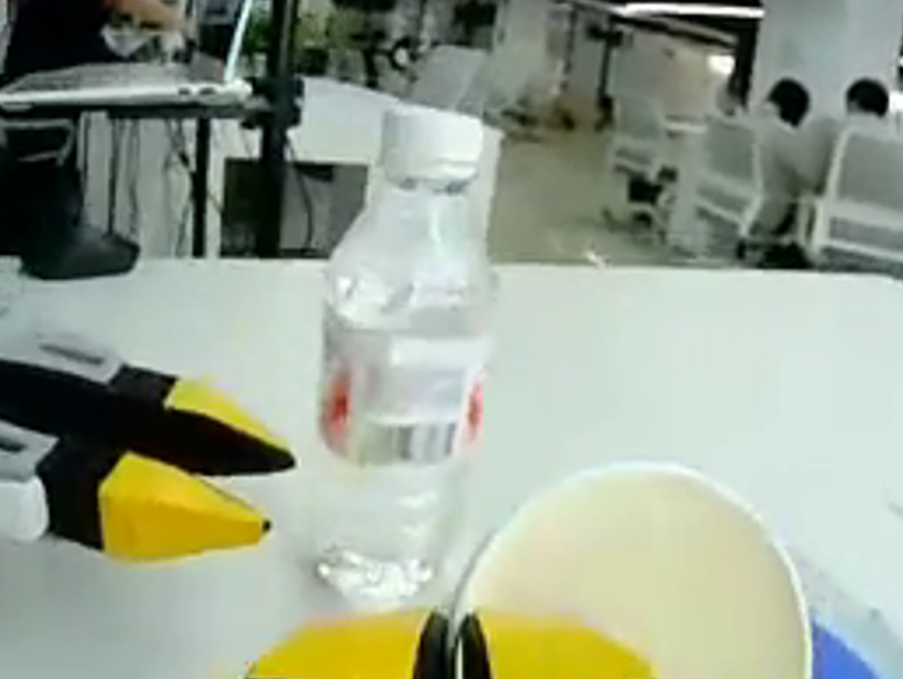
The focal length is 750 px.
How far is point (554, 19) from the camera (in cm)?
496.4
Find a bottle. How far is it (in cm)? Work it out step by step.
Position in the image: (407, 285)
Opposite edges: (322, 351), (483, 361)
Span in the image = √((483 − 322)² + (361 − 351)²) = 161 px
True span ≈ 5.2 cm
Distance = focal length × true span / span in the image = 750 × 5.2 / 161 = 24.2 cm
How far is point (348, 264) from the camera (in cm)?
24.1
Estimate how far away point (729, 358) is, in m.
0.58
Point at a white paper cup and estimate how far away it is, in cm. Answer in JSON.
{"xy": [638, 551], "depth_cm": 13.4}
